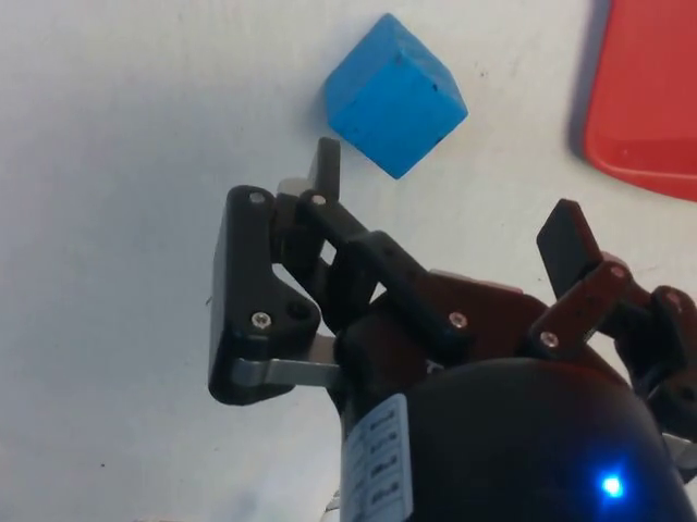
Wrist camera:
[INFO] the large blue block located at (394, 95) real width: 0.069 meters.
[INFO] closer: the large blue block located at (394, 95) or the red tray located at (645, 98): The large blue block.
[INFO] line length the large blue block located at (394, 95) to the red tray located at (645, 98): 0.154 meters.
